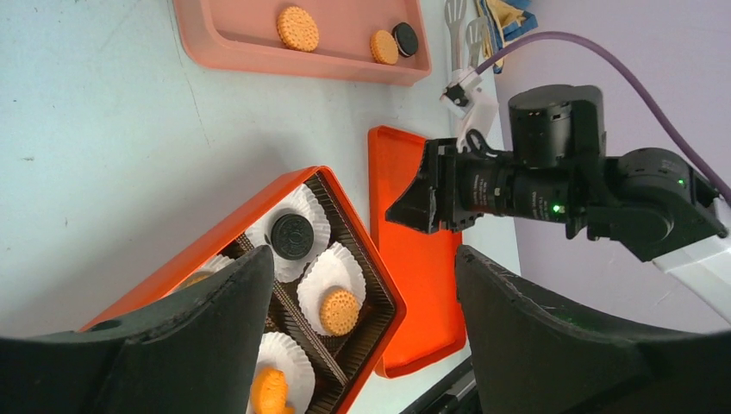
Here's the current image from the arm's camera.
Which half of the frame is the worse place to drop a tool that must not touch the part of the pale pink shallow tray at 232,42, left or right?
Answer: left
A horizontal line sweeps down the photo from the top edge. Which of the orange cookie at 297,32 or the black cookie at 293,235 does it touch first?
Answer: the orange cookie
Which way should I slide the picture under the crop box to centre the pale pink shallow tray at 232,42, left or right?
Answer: right
